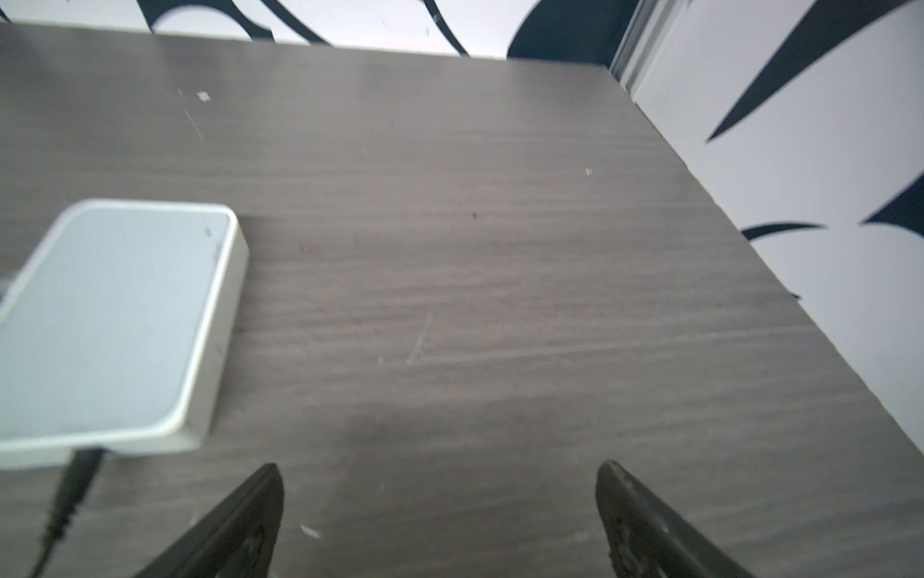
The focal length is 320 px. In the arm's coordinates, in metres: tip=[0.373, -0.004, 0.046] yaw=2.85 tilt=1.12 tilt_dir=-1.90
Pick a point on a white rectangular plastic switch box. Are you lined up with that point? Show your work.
White rectangular plastic switch box: pixel (114, 321)
Going straight down, the gripper lands at: (432, 495)
Error right in the image ~ -0.125 m
Error up in the image ~ 0.052 m
Image right, in the arm's axes = (cos(yaw), sin(yaw)) = (cos(2.85), sin(2.85)) = (-0.958, 0.287)
Image up, in the arm's axes = (-sin(yaw), cos(yaw)) = (-0.287, -0.958)
Move = error right * image right + error up * image up = -0.125 * (-0.958, 0.287) + 0.052 * (-0.287, -0.958) = (0.105, -0.086) m
Target = tip + move = (0.373, -0.004) + (0.105, -0.086) = (0.478, -0.090) m
Distance to move = sqrt(0.105**2 + (-0.086)**2) = 0.136 m
Lined up (within 0.02 m)? 0.136 >= 0.02, so no
